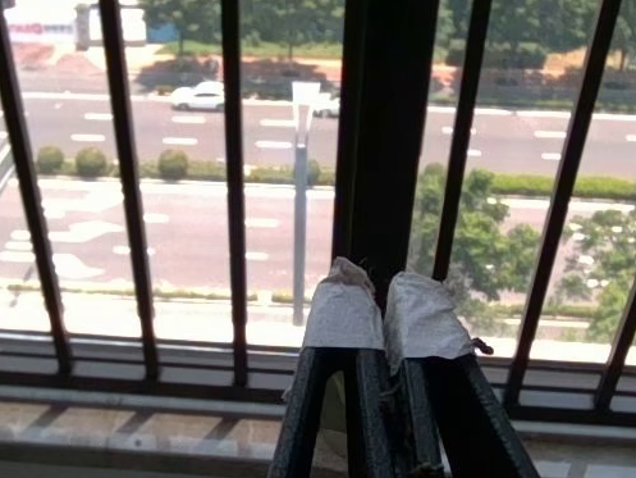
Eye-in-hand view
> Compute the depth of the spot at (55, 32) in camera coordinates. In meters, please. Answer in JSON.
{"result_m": 0.918}
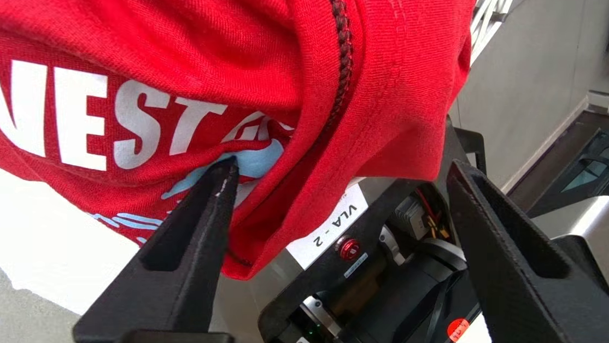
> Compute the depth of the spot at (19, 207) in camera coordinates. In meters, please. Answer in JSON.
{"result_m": 0.138}
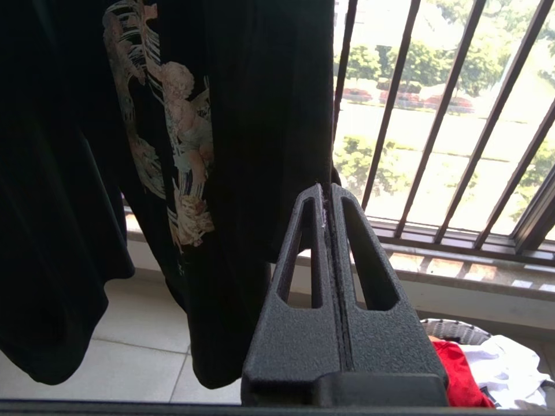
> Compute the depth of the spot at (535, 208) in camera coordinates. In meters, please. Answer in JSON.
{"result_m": 1.071}
